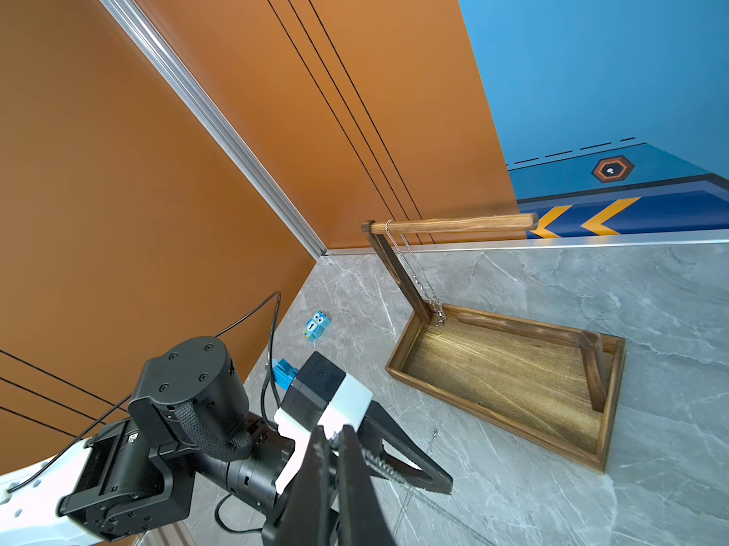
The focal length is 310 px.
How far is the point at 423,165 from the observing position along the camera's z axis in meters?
0.632

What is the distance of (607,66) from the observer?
1.349 ft

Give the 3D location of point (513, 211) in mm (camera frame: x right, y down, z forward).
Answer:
(286, -114, 631)

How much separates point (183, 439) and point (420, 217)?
0.638 meters

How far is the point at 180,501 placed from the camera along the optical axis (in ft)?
0.774

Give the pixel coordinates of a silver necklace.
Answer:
[411, 265]

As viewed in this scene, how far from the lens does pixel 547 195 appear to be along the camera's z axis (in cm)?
57.8

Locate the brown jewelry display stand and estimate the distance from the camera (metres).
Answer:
[605,401], 0.390 metres

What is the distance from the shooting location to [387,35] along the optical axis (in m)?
0.475

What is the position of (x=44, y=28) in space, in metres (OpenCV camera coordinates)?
(-0.623, -0.445, 0.523)

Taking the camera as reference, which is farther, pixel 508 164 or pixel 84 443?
pixel 508 164

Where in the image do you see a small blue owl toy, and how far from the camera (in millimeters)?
[316,327], 768 millimeters

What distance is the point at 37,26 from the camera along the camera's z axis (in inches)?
20.28

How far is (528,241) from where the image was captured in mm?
653

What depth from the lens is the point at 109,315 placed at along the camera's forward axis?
613mm

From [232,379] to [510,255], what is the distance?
0.575 metres

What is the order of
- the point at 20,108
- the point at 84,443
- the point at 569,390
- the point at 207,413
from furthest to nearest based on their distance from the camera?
the point at 20,108 > the point at 569,390 > the point at 84,443 > the point at 207,413

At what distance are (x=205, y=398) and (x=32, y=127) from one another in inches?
27.28

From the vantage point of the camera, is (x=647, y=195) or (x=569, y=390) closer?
(x=569, y=390)

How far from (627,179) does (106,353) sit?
3.287 feet
